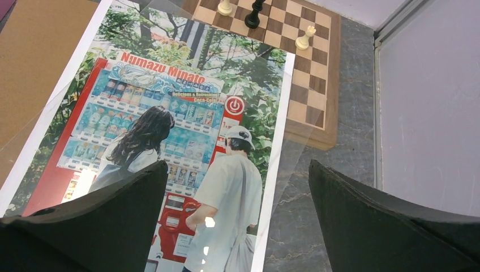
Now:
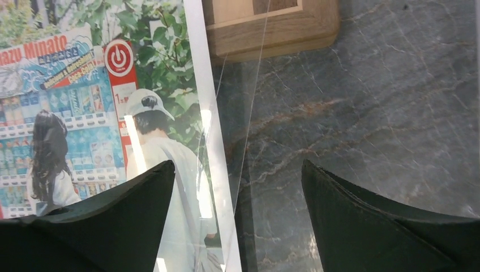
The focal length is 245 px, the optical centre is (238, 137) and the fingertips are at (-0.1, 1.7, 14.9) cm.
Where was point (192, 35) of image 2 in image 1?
[279, 116]
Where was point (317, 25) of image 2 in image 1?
[329, 139]
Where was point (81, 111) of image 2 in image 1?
[193, 120]
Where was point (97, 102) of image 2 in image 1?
[208, 120]
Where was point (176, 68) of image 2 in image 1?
[265, 126]
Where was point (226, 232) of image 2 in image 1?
[262, 226]
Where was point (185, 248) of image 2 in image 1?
[231, 230]
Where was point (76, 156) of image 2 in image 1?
[171, 144]
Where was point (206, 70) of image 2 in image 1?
[281, 134]
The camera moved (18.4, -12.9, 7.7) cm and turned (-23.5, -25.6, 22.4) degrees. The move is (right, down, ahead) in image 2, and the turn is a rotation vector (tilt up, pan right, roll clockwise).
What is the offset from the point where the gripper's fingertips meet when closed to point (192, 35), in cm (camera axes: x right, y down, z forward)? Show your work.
Match in image 1: (279, 116)
Lens distortion: small
With the camera's turn undone = (279, 116) rotated by (23.5, 25.6, -22.4) degrees = (386, -60)
Parallax in x = 386 − 192 = 194 px
Pixels from centre = 386 − 238 = 148 px
Depth = (focal length × move right − pixels from centre × move ahead) ÷ parallax = (245 × 18.4 − 148 × 7.7) ÷ 194 = (4508 − 1139.6) ÷ 194 = 3368.4 ÷ 194 = 17.4 cm
Right of the camera = (x − centre x) × depth ÷ focal length = (192 − 238) × 17.4 ÷ 245 = -3.3 cm
Down from the camera = (y − centre y) × depth ÷ focal length = (35 − 137) × 17.4 ÷ 245 = -7.2 cm
From the fingertips = (right, down, depth) − fingertips = (-3.3, -7.2, 17.4) − (-0.1, 1.7, 14.9) = (-3.2, -8.9, 2.5) cm
Between the fingers? no
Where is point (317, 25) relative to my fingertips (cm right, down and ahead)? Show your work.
Match in image 1: (329, 139)
Lens distortion: small
With the camera's turn undone = (329, 139) rotated by (23.5, 25.6, -22.4) degrees = (483, -73)
Parallax in x = 483 − 317 = 166 px
Pixels from centre = 483 − 238 = 245 px
Depth = (focal length × move right − pixels from centre × move ahead) ÷ parallax = (245 × 18.4 − 245 × 7.7) ÷ 166 = (4508 − 1886.5) ÷ 166 = 2621.5 ÷ 166 = 15.8 cm
Right of the camera = (x − centre x) × depth ÷ focal length = (317 − 238) × 15.8 ÷ 245 = 5.1 cm
Down from the camera = (y − centre y) × depth ÷ focal length = (25 − 137) × 15.8 ÷ 245 = -7.2 cm
From the fingertips = (right, down, depth) − fingertips = (5.1, -7.2, 15.8) − (-0.1, 1.7, 14.9) = (5.2, -8.9, 0.9) cm
Between the fingers? no
